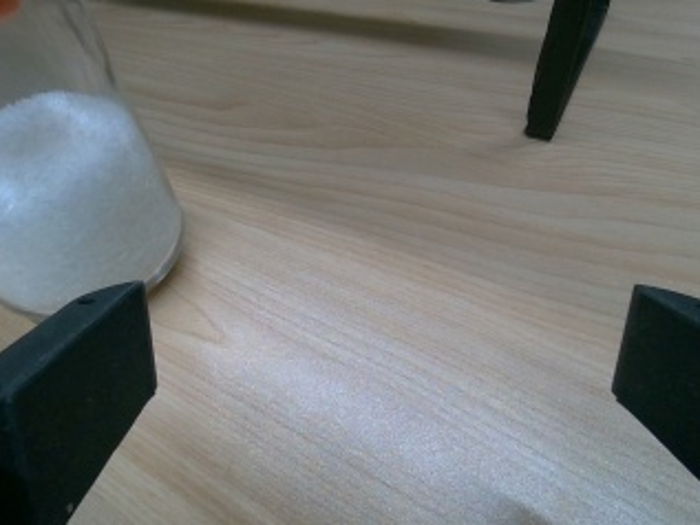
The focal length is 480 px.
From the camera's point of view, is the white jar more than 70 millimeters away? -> Yes
